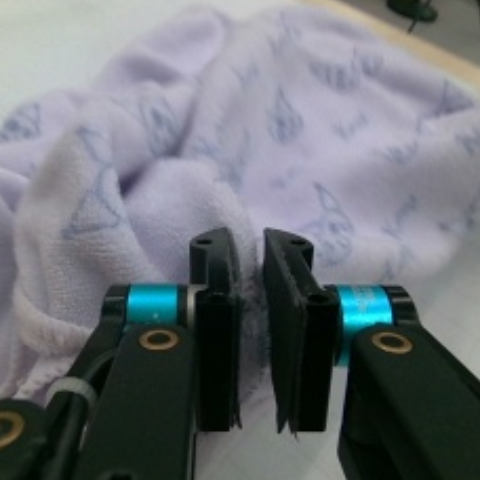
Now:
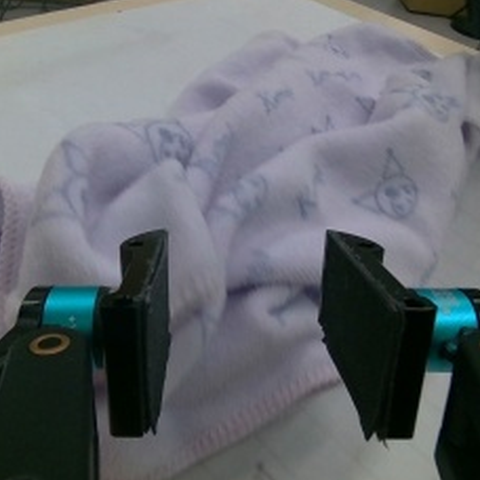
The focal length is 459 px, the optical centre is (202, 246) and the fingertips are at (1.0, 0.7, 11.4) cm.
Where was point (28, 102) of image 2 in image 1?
out of view
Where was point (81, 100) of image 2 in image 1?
[0, 71]
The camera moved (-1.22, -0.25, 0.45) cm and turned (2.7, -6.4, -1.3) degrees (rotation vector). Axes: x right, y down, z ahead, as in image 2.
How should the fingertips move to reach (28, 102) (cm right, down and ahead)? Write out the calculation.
Match in image 1: out of view, so can't triangulate
Estimated depth ~ 28.4 cm
Right of the camera ~ -10.9 cm
Down from the camera ~ -9.0 cm
From the fingertips = (right, down, depth) - fingertips = (-10.9, -9.0, 28.4) - (1.0, 0.7, 11.4) = (-11.9, -9.7, 17.0) cm
Between the fingers? no
